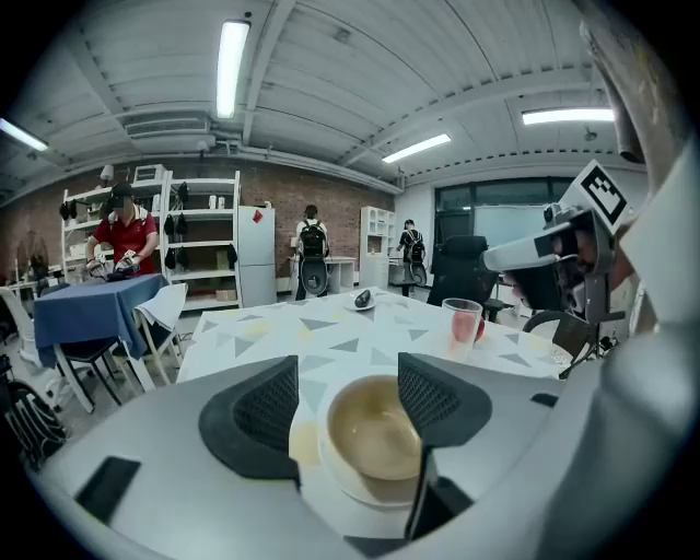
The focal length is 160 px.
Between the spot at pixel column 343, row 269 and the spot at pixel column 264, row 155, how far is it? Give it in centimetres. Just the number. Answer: 258.3
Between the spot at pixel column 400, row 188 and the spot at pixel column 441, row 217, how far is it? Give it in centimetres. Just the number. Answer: 130.4
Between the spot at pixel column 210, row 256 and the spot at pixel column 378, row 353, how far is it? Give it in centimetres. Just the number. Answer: 294.4
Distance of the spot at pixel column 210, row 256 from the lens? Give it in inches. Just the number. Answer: 85.1
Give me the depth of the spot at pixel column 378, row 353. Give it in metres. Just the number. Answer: 0.304
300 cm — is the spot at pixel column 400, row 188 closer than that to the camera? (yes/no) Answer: no
